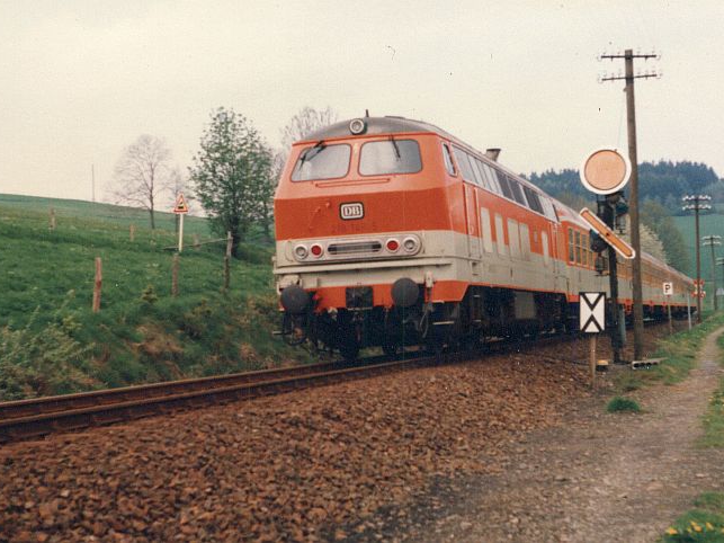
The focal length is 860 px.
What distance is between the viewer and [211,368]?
56.0 ft

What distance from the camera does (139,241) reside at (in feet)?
114

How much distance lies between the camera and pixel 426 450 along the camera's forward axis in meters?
9.03

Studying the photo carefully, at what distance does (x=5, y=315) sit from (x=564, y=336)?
16.0m

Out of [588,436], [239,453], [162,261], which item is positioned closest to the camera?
[239,453]

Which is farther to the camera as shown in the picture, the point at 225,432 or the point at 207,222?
the point at 207,222

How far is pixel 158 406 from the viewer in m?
9.65

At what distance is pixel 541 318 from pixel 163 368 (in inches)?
356

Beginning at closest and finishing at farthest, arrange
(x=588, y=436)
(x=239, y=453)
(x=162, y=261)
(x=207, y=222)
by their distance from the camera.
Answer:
(x=239, y=453) → (x=588, y=436) → (x=162, y=261) → (x=207, y=222)

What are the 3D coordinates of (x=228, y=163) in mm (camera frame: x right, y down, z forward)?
(-5050, -4055, 32384)

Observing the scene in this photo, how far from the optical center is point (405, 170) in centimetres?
1350

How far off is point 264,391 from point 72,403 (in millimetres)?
2385

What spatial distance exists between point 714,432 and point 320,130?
784 centimetres

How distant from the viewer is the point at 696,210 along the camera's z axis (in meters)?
69.5

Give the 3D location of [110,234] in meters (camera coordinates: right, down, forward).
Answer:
(-10.41, -1.52, 35.71)

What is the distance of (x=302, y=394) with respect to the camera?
10633 millimetres

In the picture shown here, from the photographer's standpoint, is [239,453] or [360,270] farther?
[360,270]

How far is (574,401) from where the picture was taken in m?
13.4

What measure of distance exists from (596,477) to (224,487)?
3587 millimetres

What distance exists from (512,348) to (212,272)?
449 inches

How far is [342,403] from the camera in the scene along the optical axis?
9748mm

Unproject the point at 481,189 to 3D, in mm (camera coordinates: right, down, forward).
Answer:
(2135, -1460, 15274)
